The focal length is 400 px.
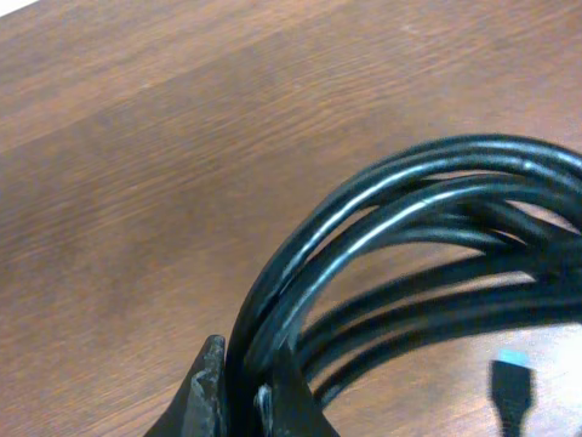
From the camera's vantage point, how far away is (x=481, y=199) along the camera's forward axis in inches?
4.06

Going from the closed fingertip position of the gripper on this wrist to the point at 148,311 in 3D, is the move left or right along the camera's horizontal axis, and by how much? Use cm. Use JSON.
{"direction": "left", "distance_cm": 10.0}

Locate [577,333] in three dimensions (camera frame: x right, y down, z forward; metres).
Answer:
(0.199, 0.080, 0.292)

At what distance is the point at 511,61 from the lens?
34.8 centimetres

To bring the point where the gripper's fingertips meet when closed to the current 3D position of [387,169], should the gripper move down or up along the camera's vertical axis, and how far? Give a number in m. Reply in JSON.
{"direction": "up", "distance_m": 0.046}

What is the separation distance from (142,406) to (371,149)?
264 millimetres

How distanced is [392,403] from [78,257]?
0.263 m

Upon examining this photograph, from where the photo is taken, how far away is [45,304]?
295 millimetres

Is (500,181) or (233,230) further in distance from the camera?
(233,230)

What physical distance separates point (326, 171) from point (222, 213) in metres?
0.091

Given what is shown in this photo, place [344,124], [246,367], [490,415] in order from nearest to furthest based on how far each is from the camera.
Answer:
[246,367], [490,415], [344,124]

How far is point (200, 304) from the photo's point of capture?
0.971 ft

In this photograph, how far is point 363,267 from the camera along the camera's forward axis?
0.304m

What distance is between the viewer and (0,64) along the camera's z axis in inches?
13.84

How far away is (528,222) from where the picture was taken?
4.16 inches

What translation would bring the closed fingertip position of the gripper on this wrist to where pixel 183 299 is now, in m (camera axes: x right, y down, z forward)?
(-0.073, 0.028, 0.202)

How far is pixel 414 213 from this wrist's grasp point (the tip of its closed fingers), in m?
0.053

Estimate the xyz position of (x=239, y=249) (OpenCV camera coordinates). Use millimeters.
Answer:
(-41, 24, 307)

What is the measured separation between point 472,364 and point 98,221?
30.4 cm

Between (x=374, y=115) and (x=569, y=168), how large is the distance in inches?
9.61

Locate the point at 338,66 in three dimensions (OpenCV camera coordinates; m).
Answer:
(0.041, -0.133, 0.348)

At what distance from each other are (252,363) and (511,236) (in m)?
0.075

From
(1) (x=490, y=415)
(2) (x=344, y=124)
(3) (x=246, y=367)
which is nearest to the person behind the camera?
(3) (x=246, y=367)

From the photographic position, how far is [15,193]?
12.55 inches

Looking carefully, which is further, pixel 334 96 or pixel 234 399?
pixel 334 96

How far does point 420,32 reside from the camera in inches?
14.02
